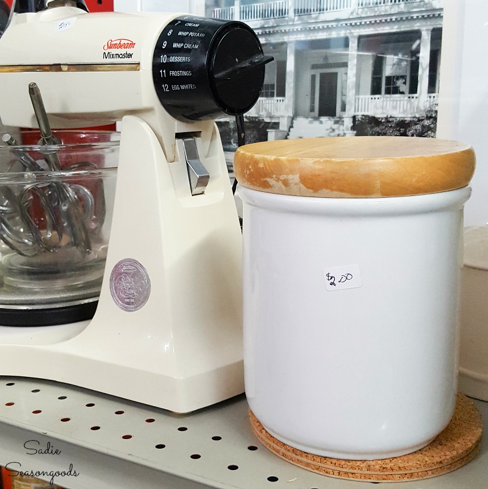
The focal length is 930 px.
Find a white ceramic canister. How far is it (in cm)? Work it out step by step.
Location: (353, 289)
Endpoints: (349, 457), (356, 137)
Apparent size = sqrt((356 - 349)^2 + (457 - 137)^2) = 320 px
Physical size ≈ 21.1 cm
Distance = focal length * physical size / apparent size = 930 * 21.1 / 320 = 61.3 cm
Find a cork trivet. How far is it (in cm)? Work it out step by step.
Location: (395, 466)
Endpoints: (264, 446), (480, 442)
Apparent size = sqrt((480 - 264)^2 + (446 - 442)^2) = 216 px
Physical size ≈ 15.1 cm
Distance = focal length * physical size / apparent size = 930 * 15.1 / 216 = 65.0 cm
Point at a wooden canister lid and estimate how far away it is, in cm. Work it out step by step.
Location: (354, 167)
Endpoints: (233, 167), (473, 165)
Apparent size = sqrt((473 - 233)^2 + (167 - 165)^2) = 240 px
Physical size ≈ 15.4 cm
Distance = focal length * physical size / apparent size = 930 * 15.4 / 240 = 59.7 cm
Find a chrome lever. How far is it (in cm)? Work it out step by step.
Location: (194, 167)
Endpoints: (188, 137), (201, 193)
Apparent size = sqrt((201 - 188)^2 + (193 - 137)^2) = 57 px
Physical size ≈ 4.8 cm
Distance = focal length * physical size / apparent size = 930 * 4.8 / 57 = 78.3 cm
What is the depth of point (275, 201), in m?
0.613
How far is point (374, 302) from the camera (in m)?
0.601
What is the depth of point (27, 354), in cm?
80.4
